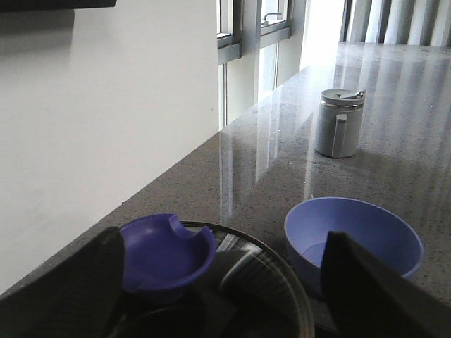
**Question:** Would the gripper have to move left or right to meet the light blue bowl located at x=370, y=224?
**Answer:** Easy: right.

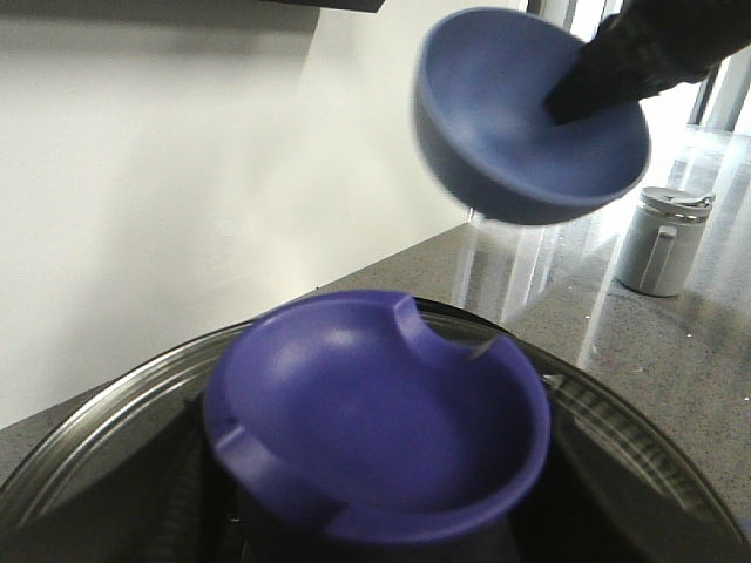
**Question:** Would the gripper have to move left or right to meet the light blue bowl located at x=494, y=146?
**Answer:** Easy: right.

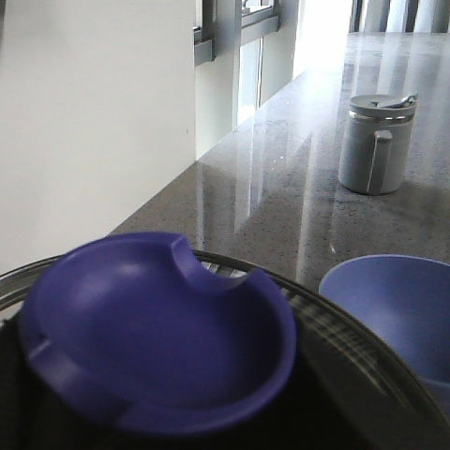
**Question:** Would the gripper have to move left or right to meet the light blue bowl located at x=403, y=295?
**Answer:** Easy: right.

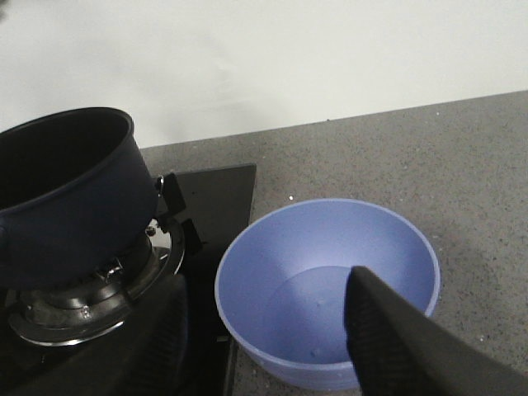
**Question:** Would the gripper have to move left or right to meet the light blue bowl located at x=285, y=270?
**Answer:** Easy: right.

